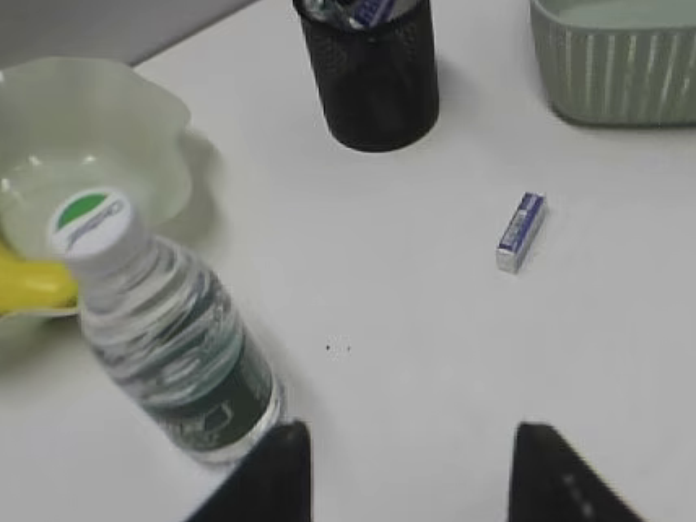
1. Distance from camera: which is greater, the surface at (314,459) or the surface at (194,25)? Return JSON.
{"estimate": "surface at (194,25)"}
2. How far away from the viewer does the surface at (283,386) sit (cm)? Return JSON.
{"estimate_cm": 42.2}
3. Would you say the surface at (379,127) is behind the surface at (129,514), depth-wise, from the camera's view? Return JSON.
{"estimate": true}
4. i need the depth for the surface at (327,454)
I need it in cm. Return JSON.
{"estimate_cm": 39.9}
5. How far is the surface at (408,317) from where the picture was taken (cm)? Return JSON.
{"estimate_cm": 43.7}
